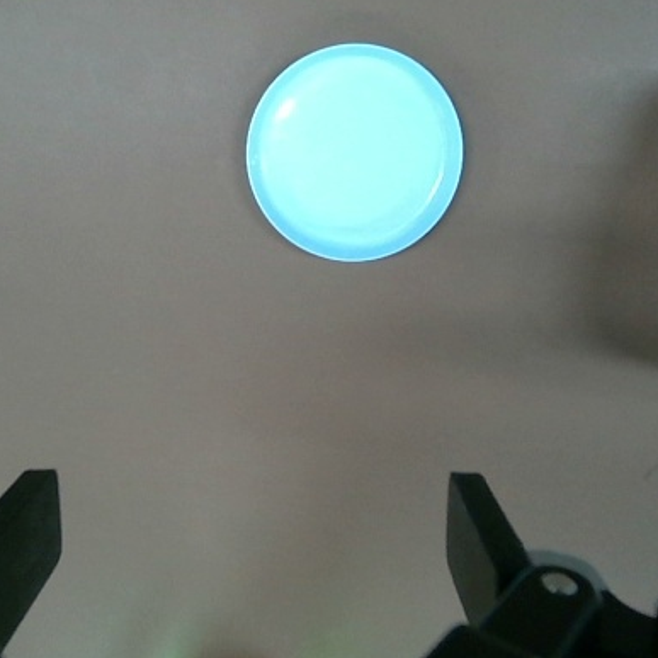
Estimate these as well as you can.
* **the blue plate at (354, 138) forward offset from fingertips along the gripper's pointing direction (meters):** 0.425
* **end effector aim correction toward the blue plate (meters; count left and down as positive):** [-0.062, -0.132]
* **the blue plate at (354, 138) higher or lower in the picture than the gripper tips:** higher
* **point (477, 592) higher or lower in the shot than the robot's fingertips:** lower
